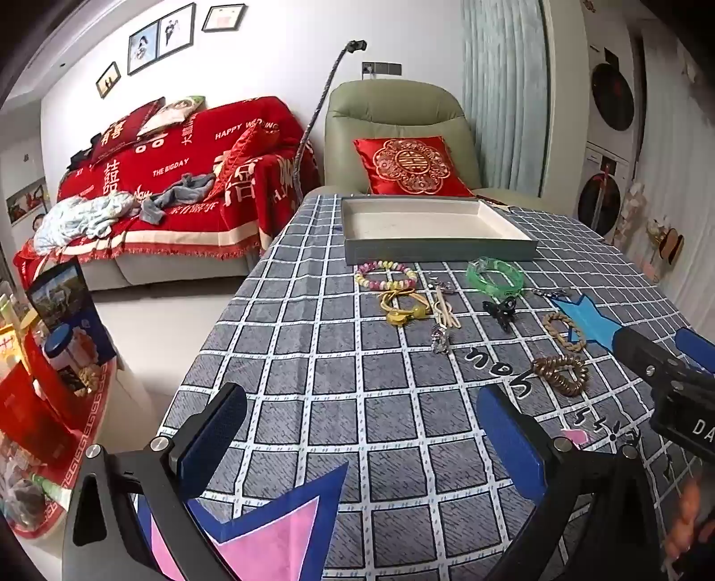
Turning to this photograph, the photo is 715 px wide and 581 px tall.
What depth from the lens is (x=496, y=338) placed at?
23.7 cm

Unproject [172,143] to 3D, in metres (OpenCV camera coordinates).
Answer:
(-1.192, -1.027, 1.218)

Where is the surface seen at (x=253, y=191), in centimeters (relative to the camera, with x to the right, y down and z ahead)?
(-38.7, -41.1, 88.0)

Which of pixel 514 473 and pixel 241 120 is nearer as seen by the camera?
pixel 514 473

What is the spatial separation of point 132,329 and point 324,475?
4.767 ft

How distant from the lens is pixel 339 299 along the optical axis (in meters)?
0.29

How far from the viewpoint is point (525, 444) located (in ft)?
0.21

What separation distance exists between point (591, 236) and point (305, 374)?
2.369 ft

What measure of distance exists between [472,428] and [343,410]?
0.09m

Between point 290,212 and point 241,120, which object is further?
point 241,120

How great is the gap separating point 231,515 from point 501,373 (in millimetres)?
225

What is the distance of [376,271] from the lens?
1.106ft

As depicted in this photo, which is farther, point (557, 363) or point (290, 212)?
point (290, 212)

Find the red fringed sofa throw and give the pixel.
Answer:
[188, 169]

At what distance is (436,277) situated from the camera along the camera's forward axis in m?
0.32

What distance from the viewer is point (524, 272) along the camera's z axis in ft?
1.11

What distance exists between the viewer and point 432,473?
143 mm

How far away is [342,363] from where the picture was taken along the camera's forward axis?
22.1cm
